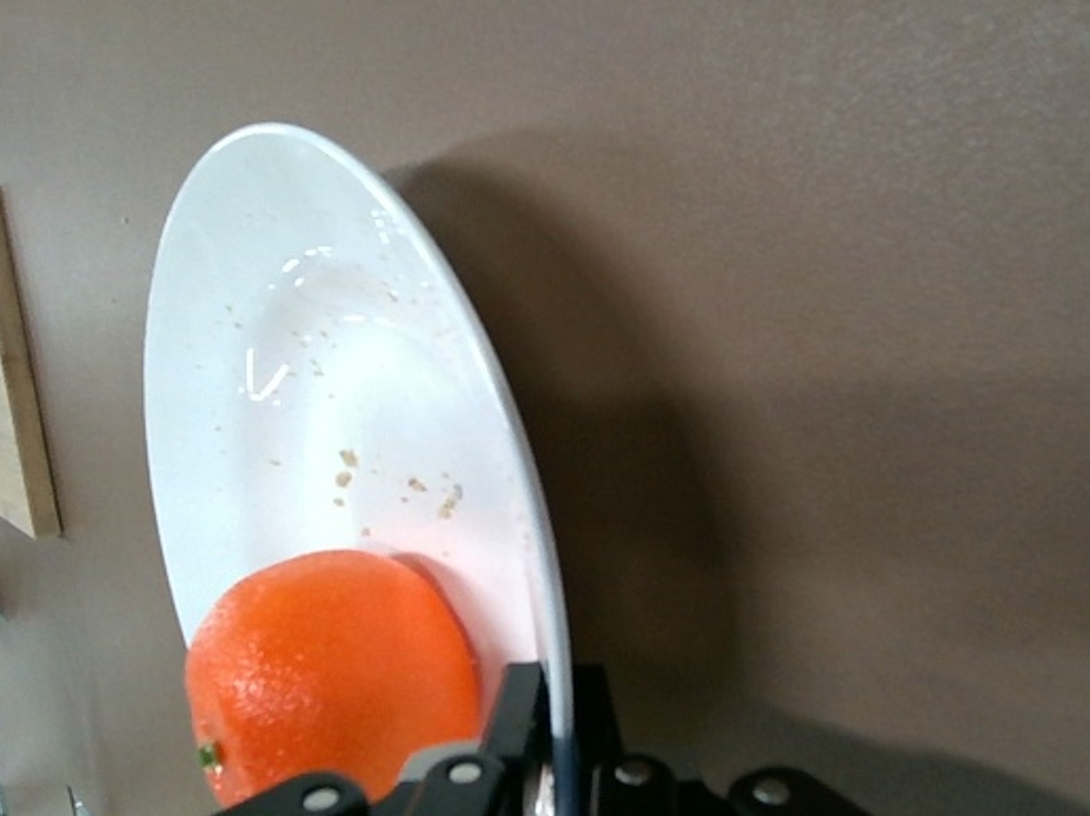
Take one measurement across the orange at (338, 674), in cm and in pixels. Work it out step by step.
Actual size ≈ 6.7 cm
Opposite edges: (186, 681), (474, 669)
Apparent size = √((474 - 186)² + (681 - 669)²) = 288 px
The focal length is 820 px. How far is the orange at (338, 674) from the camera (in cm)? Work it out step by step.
Depth = focal length · actual size / apparent size = 820 · 6.7 / 288 = 19.1 cm
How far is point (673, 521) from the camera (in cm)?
16.4
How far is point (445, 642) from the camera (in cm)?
20.0
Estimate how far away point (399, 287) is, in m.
0.20
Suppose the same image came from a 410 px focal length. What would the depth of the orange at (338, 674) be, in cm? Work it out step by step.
Depth = focal length · actual size / apparent size = 410 · 6.7 / 288 = 9.5 cm
